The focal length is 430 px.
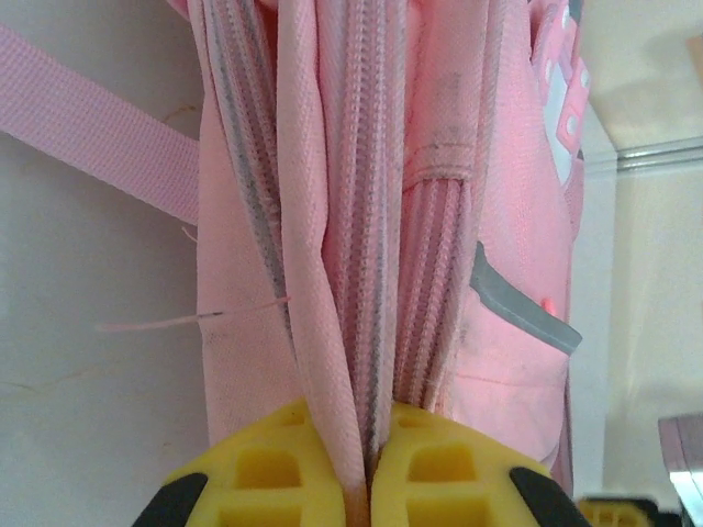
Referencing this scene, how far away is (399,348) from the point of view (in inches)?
3.24

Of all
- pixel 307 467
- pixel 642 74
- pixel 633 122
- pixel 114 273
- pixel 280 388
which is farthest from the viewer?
pixel 633 122

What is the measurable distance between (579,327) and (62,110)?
1.904 feet

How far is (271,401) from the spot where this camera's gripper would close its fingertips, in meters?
0.032

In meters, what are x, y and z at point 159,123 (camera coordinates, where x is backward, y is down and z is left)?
(-0.154, -0.049, 0.069)

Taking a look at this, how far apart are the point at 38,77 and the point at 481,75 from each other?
129mm

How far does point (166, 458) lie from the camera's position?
0.159 metres

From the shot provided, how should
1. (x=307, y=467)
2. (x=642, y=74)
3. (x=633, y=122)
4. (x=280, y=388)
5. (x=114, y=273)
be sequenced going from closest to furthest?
(x=307, y=467), (x=280, y=388), (x=114, y=273), (x=642, y=74), (x=633, y=122)

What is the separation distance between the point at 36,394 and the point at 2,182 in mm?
64

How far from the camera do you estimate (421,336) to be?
0.082 metres

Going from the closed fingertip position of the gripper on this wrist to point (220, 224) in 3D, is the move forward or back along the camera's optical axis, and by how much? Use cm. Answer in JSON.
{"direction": "forward", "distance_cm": 2.0}

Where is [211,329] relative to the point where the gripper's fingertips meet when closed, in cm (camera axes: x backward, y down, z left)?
(-2.7, -1.5, 4.1)

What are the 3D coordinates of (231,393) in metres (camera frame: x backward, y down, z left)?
(-0.120, 0.037, 0.034)

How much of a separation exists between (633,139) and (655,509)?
24.61 inches

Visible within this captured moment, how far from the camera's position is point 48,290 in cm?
13.2

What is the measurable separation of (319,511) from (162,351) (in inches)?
4.82

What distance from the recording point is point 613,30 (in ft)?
1.582

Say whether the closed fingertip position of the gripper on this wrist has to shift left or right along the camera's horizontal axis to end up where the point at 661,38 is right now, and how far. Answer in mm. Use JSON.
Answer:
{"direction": "right", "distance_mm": 350}

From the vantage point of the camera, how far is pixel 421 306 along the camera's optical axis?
0.082 m

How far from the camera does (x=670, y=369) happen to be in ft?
2.132

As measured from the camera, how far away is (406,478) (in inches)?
2.49

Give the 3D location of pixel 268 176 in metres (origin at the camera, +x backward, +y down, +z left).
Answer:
(-0.091, -0.018, 0.018)

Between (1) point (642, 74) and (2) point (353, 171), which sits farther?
(1) point (642, 74)

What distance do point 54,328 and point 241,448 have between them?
9.8cm

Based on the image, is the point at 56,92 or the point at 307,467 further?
the point at 56,92

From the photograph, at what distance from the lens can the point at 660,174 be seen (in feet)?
2.349
